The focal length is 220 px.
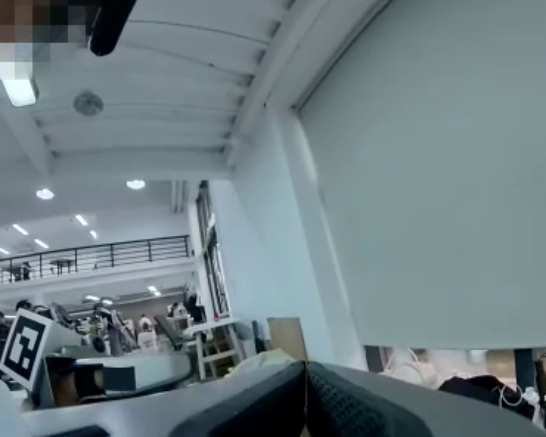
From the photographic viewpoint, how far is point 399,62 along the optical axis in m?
0.93

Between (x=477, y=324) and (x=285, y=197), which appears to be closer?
(x=477, y=324)

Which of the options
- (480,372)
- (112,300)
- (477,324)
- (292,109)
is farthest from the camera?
(112,300)

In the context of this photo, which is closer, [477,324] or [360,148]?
[477,324]

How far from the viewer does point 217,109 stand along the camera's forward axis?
205.0cm

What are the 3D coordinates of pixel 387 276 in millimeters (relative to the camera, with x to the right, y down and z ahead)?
(586, 289, 1023)

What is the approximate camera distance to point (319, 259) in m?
1.32

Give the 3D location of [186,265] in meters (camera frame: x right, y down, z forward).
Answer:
(-2.683, 1.364, 6.707)

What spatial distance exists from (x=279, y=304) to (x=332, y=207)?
89.8 centimetres

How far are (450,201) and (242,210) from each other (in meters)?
1.94

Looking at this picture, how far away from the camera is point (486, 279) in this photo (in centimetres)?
59.0

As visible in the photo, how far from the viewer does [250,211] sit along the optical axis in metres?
2.18

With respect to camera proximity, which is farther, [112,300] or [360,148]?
[112,300]

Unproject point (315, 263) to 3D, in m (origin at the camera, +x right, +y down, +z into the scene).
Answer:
(0.250, 0.268, 1.301)

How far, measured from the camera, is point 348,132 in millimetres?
1270

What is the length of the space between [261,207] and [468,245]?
4.996 ft

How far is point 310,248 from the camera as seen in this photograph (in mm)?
1330

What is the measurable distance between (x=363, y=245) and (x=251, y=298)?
5.045 feet

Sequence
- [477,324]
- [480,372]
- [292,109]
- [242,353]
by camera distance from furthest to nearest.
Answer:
[242,353]
[292,109]
[480,372]
[477,324]

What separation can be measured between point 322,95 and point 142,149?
1.88 metres

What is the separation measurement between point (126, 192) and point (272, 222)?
6150 millimetres

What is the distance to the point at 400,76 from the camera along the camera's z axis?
92.9 cm

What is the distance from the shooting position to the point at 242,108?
6.627 ft
